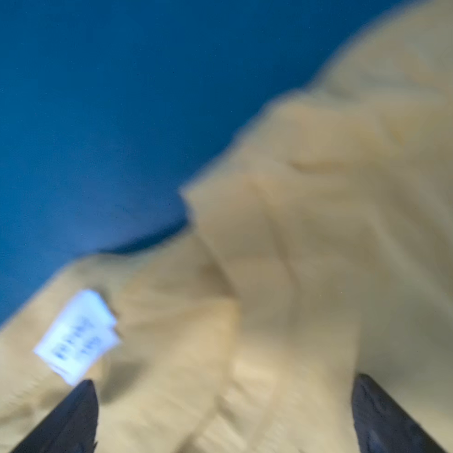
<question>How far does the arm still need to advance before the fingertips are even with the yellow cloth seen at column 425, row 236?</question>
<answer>About 6 mm</answer>
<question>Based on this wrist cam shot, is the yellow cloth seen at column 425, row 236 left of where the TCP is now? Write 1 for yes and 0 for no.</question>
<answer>0</answer>
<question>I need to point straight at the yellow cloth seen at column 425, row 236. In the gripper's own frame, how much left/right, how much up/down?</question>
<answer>Right 54 mm; up 43 mm</answer>
